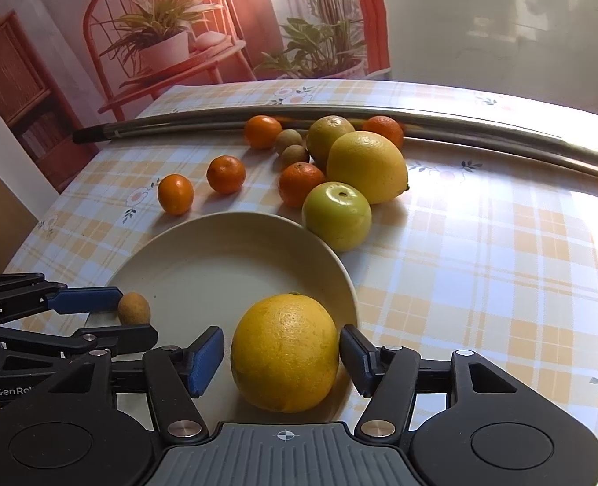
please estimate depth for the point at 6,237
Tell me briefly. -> The depth is 81.6 cm.
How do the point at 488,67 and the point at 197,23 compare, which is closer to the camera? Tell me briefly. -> The point at 197,23 is nearer the lens.
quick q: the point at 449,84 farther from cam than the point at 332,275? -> yes
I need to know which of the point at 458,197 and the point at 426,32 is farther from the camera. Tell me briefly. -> The farther one is the point at 426,32.
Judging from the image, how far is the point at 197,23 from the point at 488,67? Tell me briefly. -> ~108.5 cm
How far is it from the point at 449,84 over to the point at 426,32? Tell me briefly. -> Looks like 24.6 cm.
